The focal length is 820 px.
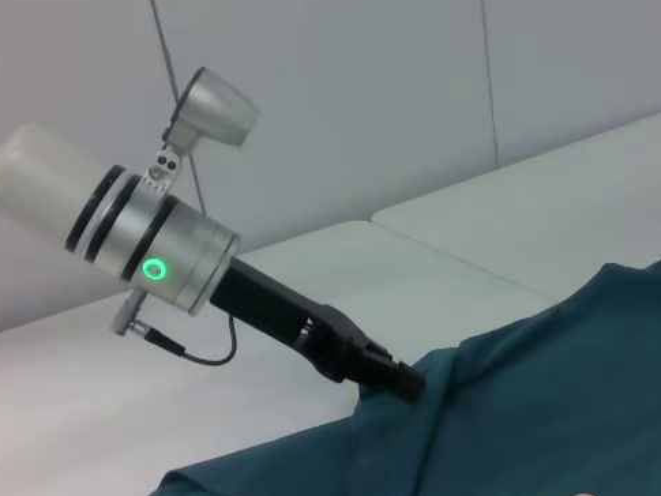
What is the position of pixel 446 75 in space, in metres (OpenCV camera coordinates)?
(0.137, -0.205, 0.972)

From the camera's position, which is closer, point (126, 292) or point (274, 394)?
point (274, 394)

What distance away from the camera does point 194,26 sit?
825 millimetres

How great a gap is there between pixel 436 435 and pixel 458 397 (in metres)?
0.045

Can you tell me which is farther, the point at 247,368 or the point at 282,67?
the point at 282,67

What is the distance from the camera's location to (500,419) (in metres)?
0.520

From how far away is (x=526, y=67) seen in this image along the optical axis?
3.345 ft

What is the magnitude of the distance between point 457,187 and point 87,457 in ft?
1.827

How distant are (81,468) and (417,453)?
0.749 feet

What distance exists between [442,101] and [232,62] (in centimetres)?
26.7

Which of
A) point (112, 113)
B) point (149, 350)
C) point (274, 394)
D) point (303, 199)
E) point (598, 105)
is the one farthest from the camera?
point (598, 105)

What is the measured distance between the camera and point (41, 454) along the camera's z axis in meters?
0.591

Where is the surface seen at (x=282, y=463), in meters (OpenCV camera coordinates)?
(-0.029, 0.133, 0.513)

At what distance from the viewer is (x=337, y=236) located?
2.946ft

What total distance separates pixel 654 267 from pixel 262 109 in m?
0.434

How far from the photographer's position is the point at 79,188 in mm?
447

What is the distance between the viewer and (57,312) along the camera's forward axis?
857mm

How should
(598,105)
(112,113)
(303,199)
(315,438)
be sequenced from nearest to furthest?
(315,438) < (112,113) < (303,199) < (598,105)

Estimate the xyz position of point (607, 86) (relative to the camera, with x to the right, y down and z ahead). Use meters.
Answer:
(0.369, -0.216, 1.087)

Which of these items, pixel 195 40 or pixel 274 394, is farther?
pixel 195 40

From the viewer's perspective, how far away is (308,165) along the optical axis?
3.050 ft

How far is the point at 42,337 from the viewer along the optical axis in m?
0.781

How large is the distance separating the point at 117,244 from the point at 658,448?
1.060 feet
